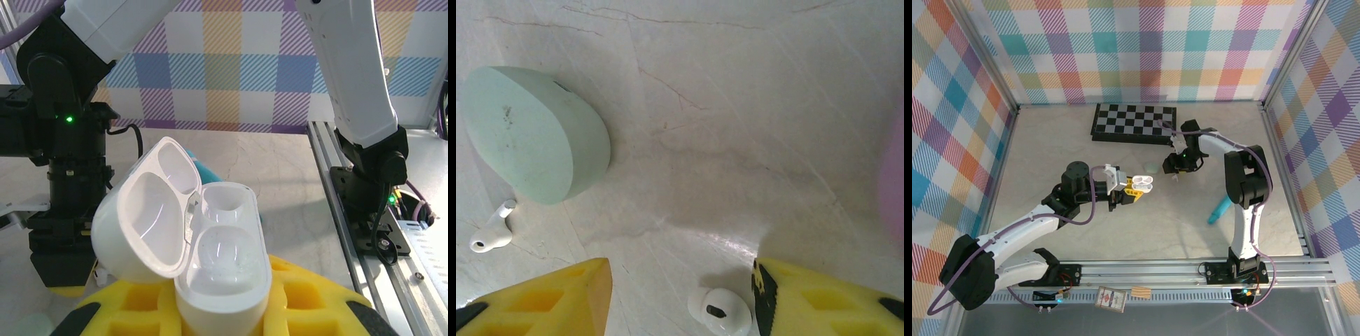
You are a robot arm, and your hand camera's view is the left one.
Any idea how far the white charging case at (227, 270) is from the spot at pixel (298, 326) (millimeters)?
~18 millimetres

Checking: how far is the white charging case at (227, 270) from my camera right now (millimeters)?
~62 millimetres

How far into the scene is the lid at (147, 225), counting from the camera (millimeters)?
~61 millimetres

Work out how far the spot at pixel (284, 274) is from the lid at (147, 225). Measure in millimeters.
~38 millimetres

